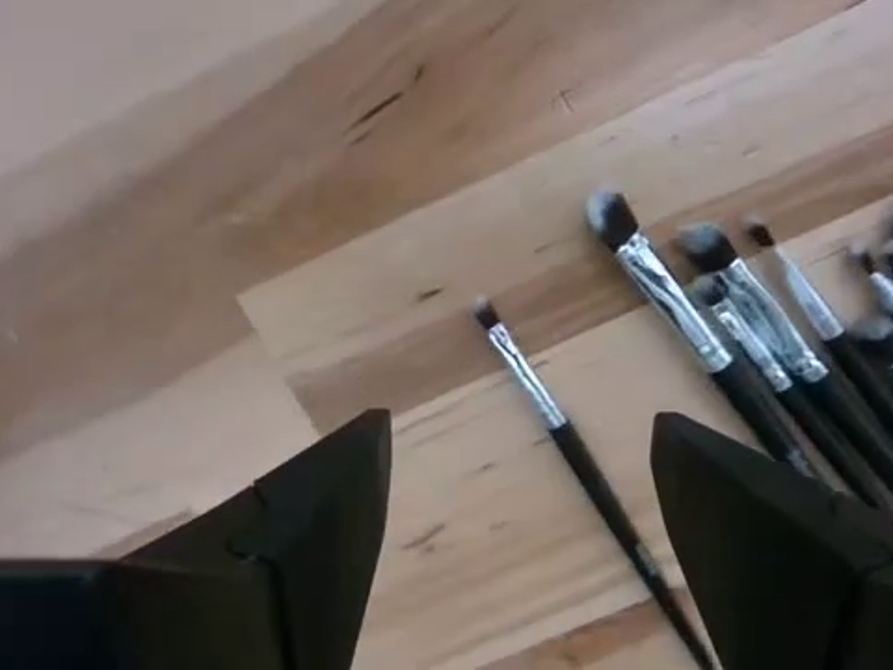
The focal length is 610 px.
Operator: Which way, left or right, should you tell someone standing behind the camera and facing the same way to turn so the silver ferrule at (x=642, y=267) is straight ahead?
Robot: Right.
Operator: Sweeping upward from the bottom border of the picture, would the silver ferrule be reached after the thin dark-handled paintbrush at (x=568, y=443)?
Robot: Yes.
